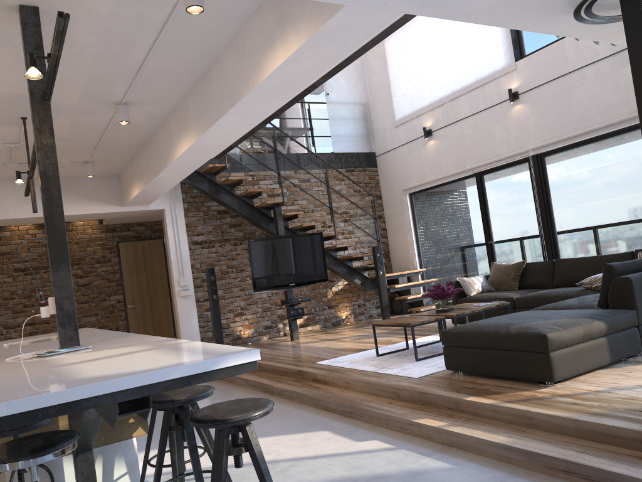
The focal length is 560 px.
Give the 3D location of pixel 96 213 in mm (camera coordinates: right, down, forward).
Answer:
(-3093, -502, 7649)

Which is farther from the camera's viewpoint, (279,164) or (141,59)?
(279,164)

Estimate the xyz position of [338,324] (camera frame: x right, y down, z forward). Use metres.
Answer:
(0.29, 1.26, 9.37)

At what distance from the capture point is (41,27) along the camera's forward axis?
3.44 metres

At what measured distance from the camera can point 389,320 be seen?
5559 mm

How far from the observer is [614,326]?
3850 millimetres

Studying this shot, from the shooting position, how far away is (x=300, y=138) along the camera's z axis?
31.2 feet

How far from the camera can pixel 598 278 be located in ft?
18.2

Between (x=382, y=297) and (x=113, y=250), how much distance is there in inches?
180

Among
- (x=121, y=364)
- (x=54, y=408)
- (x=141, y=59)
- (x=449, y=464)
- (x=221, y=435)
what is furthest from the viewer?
(x=141, y=59)

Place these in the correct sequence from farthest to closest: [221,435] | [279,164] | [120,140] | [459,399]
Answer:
[279,164]
[120,140]
[459,399]
[221,435]

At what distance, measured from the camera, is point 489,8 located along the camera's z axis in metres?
2.63

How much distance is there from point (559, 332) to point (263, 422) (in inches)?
92.4

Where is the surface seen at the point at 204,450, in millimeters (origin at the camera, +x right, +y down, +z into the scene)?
(-694, 1201, 3318)

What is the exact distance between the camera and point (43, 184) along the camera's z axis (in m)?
3.11

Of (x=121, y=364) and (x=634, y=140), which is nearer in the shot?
(x=121, y=364)

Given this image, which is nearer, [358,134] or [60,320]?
[60,320]

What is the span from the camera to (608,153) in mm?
6452

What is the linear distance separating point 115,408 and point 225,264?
6892 mm

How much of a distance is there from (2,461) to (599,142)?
665 centimetres

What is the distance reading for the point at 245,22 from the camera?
3.75 meters

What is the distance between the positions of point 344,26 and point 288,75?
2.33 feet

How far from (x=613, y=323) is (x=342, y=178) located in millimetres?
6347
